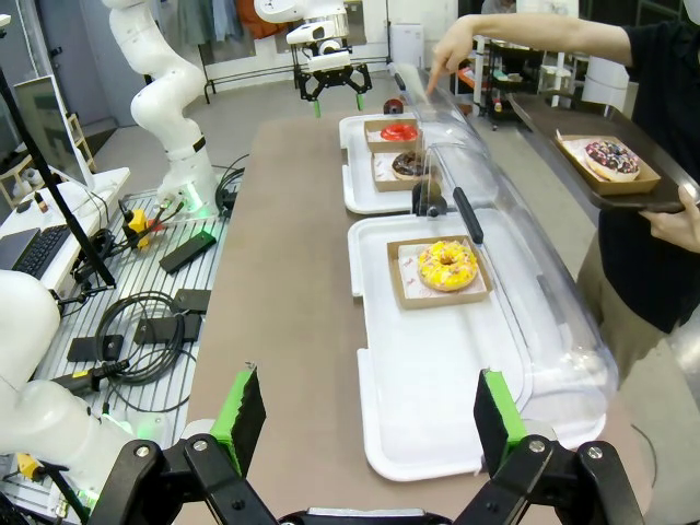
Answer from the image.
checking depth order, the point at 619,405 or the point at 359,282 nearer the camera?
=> the point at 619,405
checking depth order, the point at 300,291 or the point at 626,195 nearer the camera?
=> the point at 626,195
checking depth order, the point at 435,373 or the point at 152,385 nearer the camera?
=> the point at 435,373
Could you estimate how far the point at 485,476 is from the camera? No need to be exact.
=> 0.40 metres
